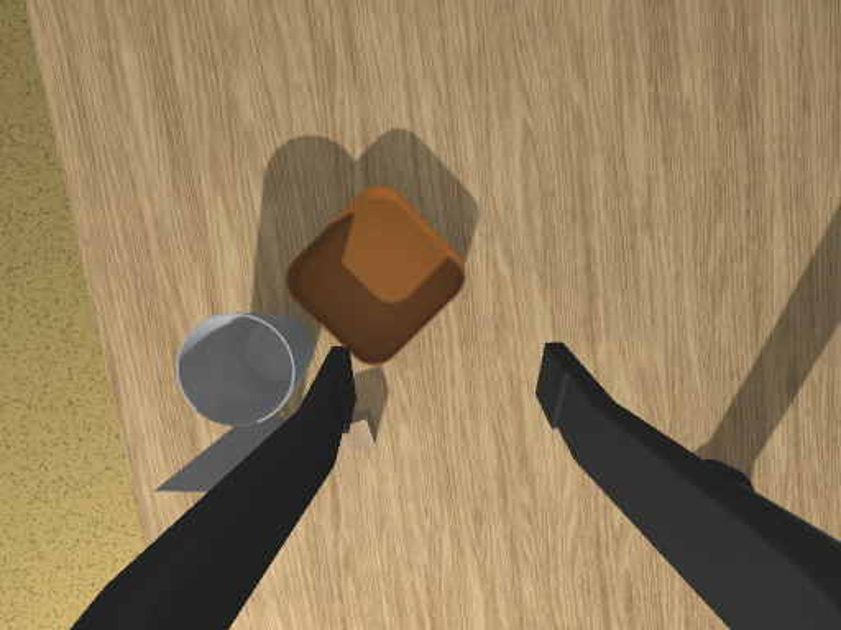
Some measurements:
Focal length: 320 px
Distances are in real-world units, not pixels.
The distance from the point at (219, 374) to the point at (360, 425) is 5.8 inches.
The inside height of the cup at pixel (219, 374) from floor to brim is 3.6 inches.
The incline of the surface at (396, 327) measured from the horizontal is 0°.
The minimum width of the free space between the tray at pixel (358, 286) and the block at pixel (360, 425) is 2.3 inches.
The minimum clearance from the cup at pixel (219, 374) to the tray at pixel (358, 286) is 0.7 inches.
